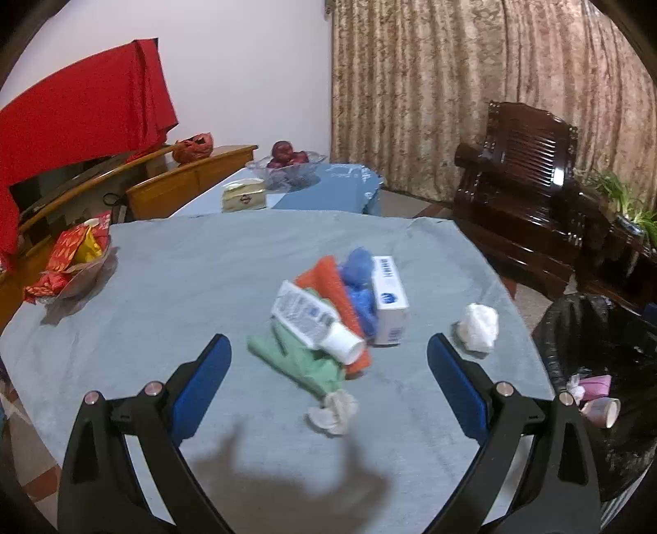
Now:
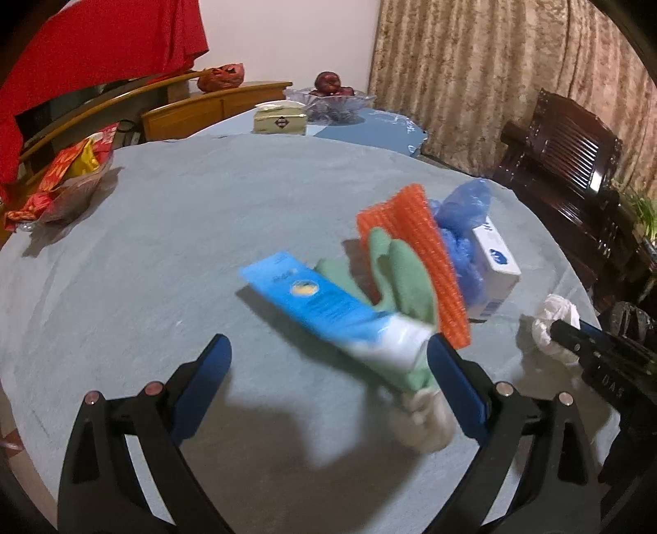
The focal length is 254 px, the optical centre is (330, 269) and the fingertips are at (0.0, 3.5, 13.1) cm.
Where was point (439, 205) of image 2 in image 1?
[343, 268]
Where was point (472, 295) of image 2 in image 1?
[372, 330]
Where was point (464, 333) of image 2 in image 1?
[363, 359]
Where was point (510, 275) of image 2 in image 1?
[396, 310]
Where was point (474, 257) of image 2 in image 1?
[372, 301]
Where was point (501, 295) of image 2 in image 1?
[398, 324]
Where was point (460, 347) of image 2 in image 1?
[360, 368]
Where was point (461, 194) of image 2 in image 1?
[351, 260]
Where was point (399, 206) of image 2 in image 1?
[317, 273]
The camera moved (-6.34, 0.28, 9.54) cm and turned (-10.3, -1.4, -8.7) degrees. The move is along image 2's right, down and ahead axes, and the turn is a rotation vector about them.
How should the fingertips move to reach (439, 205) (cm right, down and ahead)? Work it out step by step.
Same point in image 1: (343, 268)
Lens distortion: too large to triangulate
Estimated depth ≈ 18.4 cm
Right of the camera ≈ 8.8 cm
Down from the camera ≈ -5.1 cm
Offset = (right, down, depth) - fingertips = (8.8, -5.1, 18.4) - (0.0, 3.5, 13.1) = (8.8, -8.6, 5.3) cm
Between the fingers? no
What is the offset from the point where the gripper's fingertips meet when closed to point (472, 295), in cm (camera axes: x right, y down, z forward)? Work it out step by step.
Same point in image 1: (372, 330)
Lens distortion: too large to triangulate
Estimated depth ≈ 16.3 cm
Right of the camera ≈ 10.3 cm
Down from the camera ≈ 1.9 cm
Offset = (right, down, depth) - fingertips = (10.3, 1.9, 16.3) - (0.0, 3.5, 13.1) = (10.3, -1.6, 3.2) cm
Between the fingers? no
